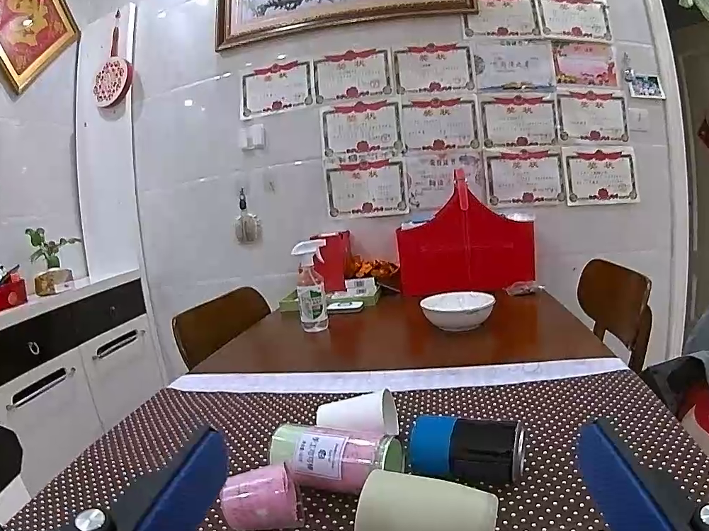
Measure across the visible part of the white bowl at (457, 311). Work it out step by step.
Actual size ≈ 14.9 cm
Opposite edges: (423, 311), (491, 311)
Apparent size = 491 − 423 = 68 px
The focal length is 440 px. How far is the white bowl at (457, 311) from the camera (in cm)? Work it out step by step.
Distance = focal length × actual size ÷ apparent size = 440 × 14.9 ÷ 68 = 96.4 cm
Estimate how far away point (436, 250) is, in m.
1.297
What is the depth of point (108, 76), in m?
1.352
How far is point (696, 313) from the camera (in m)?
2.183
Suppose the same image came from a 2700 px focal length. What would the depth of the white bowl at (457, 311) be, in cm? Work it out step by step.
Distance = focal length × actual size ÷ apparent size = 2700 × 14.9 ÷ 68 = 591.6 cm
